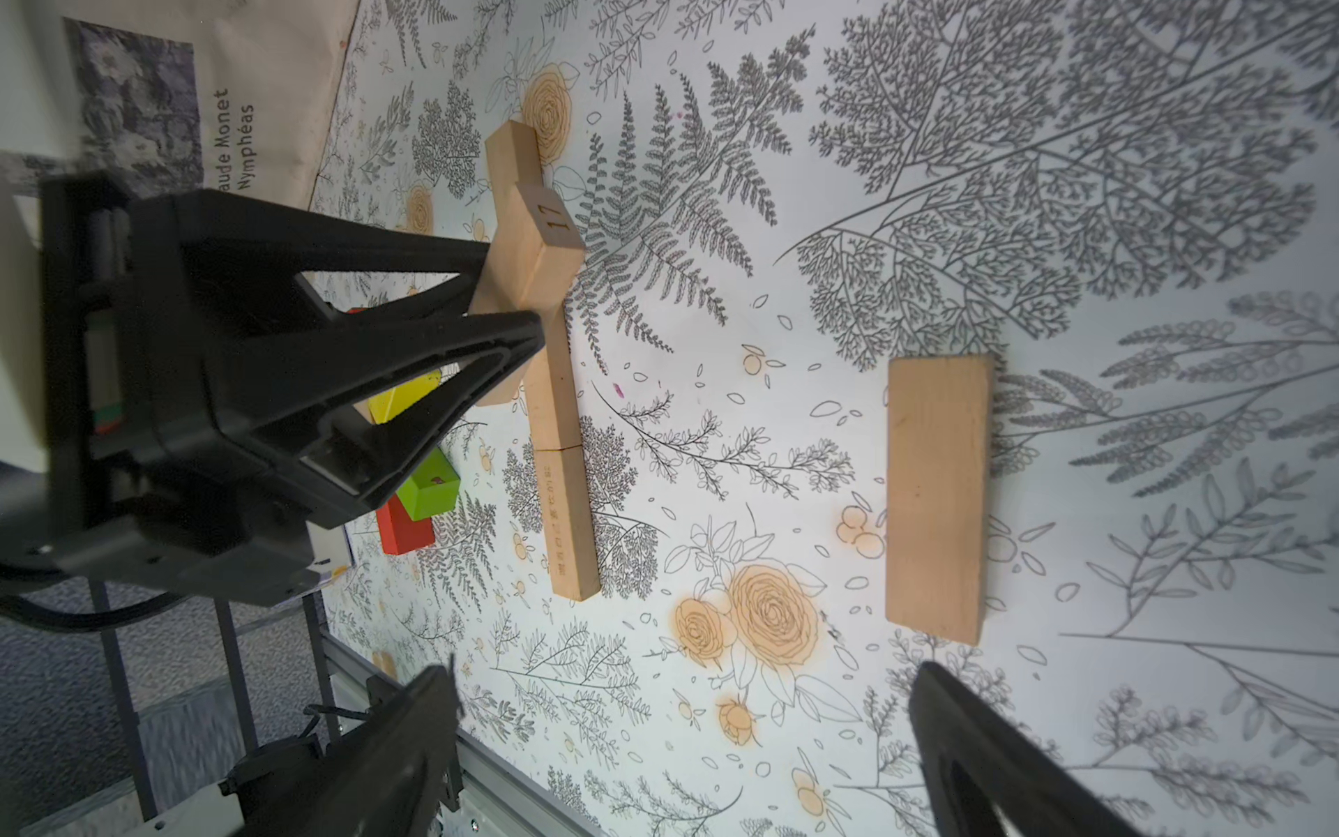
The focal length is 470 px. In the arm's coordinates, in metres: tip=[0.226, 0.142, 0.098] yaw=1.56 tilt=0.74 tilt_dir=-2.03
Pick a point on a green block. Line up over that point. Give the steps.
Green block: at (429, 489)
Where the gripper would land: (842, 542)
Gap right in the picture ≈ -0.279 m
Gap up in the picture ≈ -0.034 m (measured parallel to the ground, though from here the point appears above the landing spot)
Picture right, in the arm's axes = (cos(yaw), sin(yaw)) = (cos(1.56), sin(1.56)) = (0.011, 1.000)
Picture up, in the arm's axes = (-sin(yaw), cos(yaw)) = (-1.000, 0.011)
Move = gap right × picture right + gap up × picture up = -0.279 × (0.011, 1.000) + (-0.034) × (-1.000, 0.011) = (0.031, -0.279) m
Goal = tip + move = (0.226, 0.142) + (0.031, -0.279) = (0.257, -0.137) m
Distance to move = √(0.031² + (-0.279)²) = 0.281 m
Lined up to begin with (within 0.02 m)? 0.281 ≥ 0.02, so no
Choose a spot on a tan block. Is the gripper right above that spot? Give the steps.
Tan block: at (560, 466)
Where the gripper would land: (842, 542)
Gap right in the picture ≈ -0.138 m
Gap up in the picture ≈ 0.005 m
Picture right, in the arm's axes = (cos(yaw), sin(yaw)) = (cos(1.56), sin(1.56)) = (0.011, 1.000)
Picture up, in the arm's axes = (-sin(yaw), cos(yaw)) = (-1.000, 0.011)
Move = gap right × picture right + gap up × picture up = -0.138 × (0.011, 1.000) + 0.005 × (-1.000, 0.011) = (-0.007, -0.138) m
Goal = tip + move = (0.226, 0.142) + (-0.007, -0.138) = (0.219, 0.004) m
Distance to move = √((-0.007)² + (-0.138)²) = 0.138 m
Lined up (within 0.02 m)? 0.138 ≥ 0.02, so no
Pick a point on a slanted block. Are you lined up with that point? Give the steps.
Slanted block: at (406, 536)
Where the gripper would land: (842, 542)
Gap right in the picture ≈ -0.326 m
Gap up in the picture ≈ -0.079 m
Picture right, in the arm's axes = (cos(yaw), sin(yaw)) = (cos(1.56), sin(1.56)) = (0.011, 1.000)
Picture up, in the arm's axes = (-sin(yaw), cos(yaw)) = (-1.000, 0.011)
Move = gap right × picture right + gap up × picture up = -0.326 × (0.011, 1.000) + (-0.079) × (-1.000, 0.011) = (0.075, -0.327) m
Goal = tip + move = (0.226, 0.142) + (0.075, -0.327) = (0.301, -0.185) m
Distance to move = √(0.075² + (-0.327)²) = 0.335 m
Lined up (within 0.02 m)? 0.335 ≥ 0.02, so no
